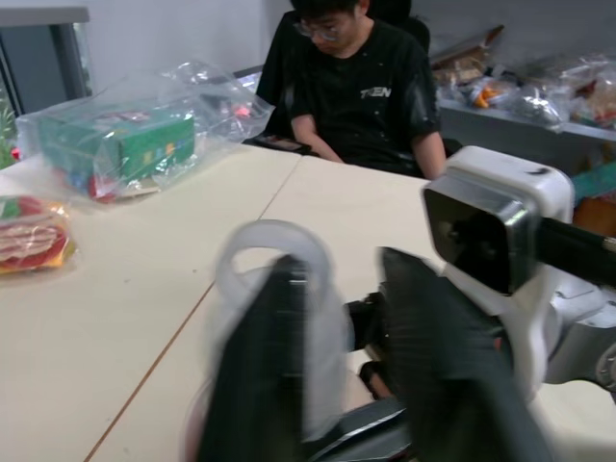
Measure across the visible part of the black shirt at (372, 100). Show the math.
Physical size ≈ 34.1 cm
Opposite edges: (315, 119), (432, 81)
Size in the image = sqrt((432 - 315)^2 + (119 - 81)^2) = 123 px
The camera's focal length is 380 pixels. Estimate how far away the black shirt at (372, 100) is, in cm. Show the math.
Distance = focal length * physical size / size in the image = 380 * 34.1 / 123 = 105.3 cm
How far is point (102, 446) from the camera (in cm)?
24.6
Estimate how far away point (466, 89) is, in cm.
143.4
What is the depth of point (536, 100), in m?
1.336
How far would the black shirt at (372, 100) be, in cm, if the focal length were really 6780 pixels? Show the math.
Distance = focal length * physical size / size in the image = 6780 * 34.1 / 123 = 1879.7 cm
